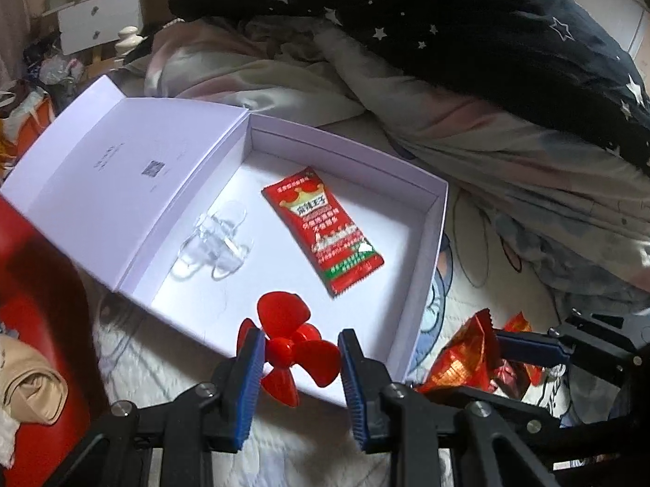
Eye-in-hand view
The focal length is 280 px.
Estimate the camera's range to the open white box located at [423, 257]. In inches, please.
approximately 9.9 inches
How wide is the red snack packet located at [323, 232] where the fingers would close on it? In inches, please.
approximately 2.2 inches
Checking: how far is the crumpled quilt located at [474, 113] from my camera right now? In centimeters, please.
approximately 23.1 centimeters
